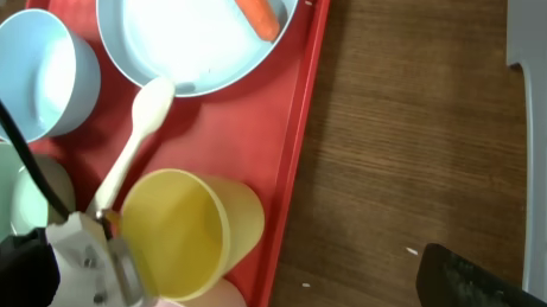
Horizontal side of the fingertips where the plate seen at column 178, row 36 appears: left
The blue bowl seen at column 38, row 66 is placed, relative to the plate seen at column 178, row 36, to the left in this shot.
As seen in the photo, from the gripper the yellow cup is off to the left.
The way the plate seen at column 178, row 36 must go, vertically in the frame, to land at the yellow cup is down.
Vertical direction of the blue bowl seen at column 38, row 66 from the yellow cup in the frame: up
